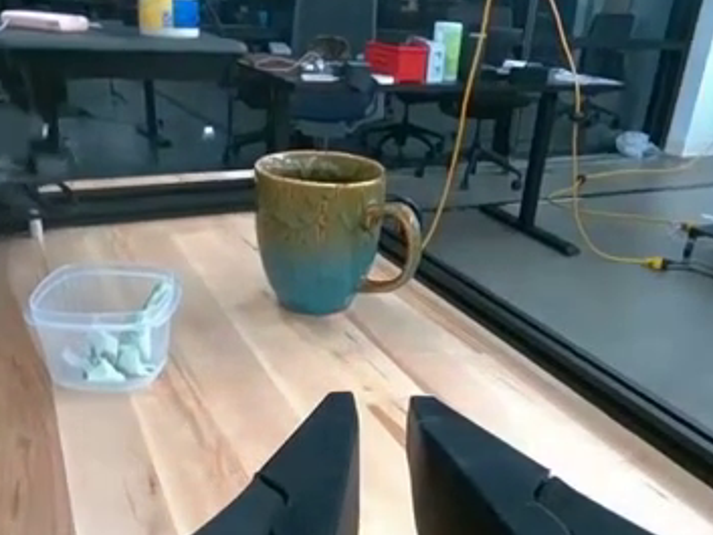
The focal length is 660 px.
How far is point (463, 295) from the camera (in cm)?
56.8
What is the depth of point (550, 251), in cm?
325.4
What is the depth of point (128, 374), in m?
0.413
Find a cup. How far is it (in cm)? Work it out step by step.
Pixel: (324, 206)
Edge pixels: (257, 234), (418, 229)
Apparent size = √((418 − 257)² + (234 − 229)²) = 161 px
True size ≈ 12.3 cm
Distance = focal length × true size / apparent size = 660 × 12.3 / 161 = 50.4 cm
